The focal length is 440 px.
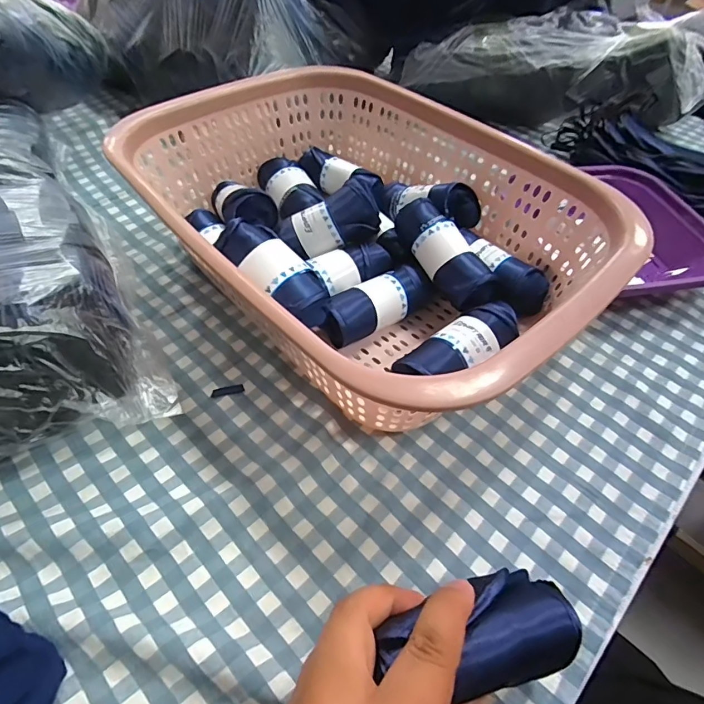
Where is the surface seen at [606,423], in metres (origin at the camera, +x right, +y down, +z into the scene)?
(0.188, 0.053, 0.327)

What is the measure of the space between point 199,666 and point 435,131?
44.2cm

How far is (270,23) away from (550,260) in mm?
393

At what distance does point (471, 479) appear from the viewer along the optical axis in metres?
0.296

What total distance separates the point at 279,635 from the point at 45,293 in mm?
243

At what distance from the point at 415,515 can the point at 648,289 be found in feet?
0.891

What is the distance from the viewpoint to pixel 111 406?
286mm

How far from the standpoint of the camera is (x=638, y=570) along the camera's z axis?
26.4cm

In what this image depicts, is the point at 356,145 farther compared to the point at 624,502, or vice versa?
the point at 356,145

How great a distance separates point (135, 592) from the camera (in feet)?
0.809

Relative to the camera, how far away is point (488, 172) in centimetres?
39.4

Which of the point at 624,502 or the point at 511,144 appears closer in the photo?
the point at 624,502

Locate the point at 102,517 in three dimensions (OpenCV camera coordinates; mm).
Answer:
(-149, 99, 264)

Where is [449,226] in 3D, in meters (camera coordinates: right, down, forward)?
(0.079, -0.100, 0.356)

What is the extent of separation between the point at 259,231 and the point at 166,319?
117 millimetres

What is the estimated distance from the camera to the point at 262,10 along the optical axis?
0.477 metres

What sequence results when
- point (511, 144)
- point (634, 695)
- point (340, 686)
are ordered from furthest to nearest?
point (634, 695) > point (511, 144) > point (340, 686)

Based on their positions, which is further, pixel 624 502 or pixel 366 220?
pixel 366 220

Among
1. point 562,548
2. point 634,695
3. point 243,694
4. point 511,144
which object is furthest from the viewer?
point 634,695

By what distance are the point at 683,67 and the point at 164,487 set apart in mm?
709

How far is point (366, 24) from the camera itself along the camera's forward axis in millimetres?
562

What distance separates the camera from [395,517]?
10.91 inches

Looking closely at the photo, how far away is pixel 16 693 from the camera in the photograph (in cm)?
21.2
